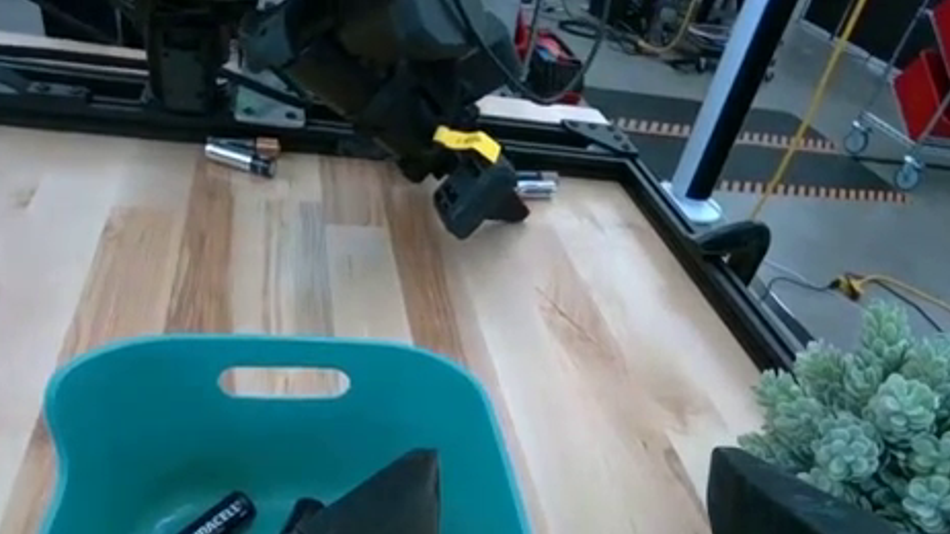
A curtain drawn sideways across the camera's view hides the plant sooner than the copper-topped Duracell battery @ 218,524. Was it drawn from the left or right?
Answer: Right.
If the items were numbered upward starting from the bottom of the picture, which of the copper-topped Duracell battery @ 218,524 or the plant gets the smaller number?
Answer: The copper-topped Duracell battery.
If you scatter-plot the objects' pixel coordinates on matplotlib's default y-up axes without inverting them, which of the plant or the copper-topped Duracell battery @ 218,524 is plotted higher?
Answer: The copper-topped Duracell battery.
